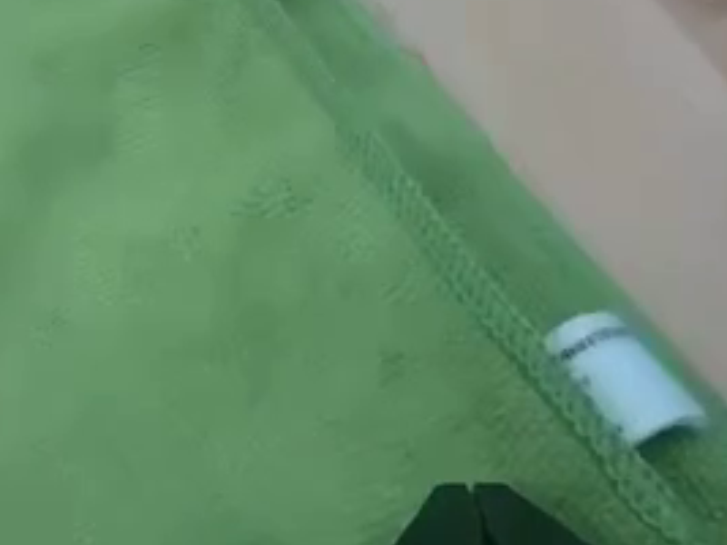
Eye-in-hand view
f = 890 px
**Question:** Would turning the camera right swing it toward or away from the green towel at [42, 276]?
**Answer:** away from

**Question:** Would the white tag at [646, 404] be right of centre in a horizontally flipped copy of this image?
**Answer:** no

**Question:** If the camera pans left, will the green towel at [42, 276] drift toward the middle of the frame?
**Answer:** yes

